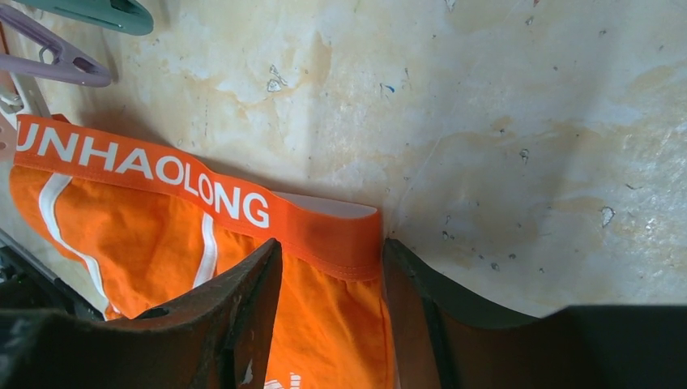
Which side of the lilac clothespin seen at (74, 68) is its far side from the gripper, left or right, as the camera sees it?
left
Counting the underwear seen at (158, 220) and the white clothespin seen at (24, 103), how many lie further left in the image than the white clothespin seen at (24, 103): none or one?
none
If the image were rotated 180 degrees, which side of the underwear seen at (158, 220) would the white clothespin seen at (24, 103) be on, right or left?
right
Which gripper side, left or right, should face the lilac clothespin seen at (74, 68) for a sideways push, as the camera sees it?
left
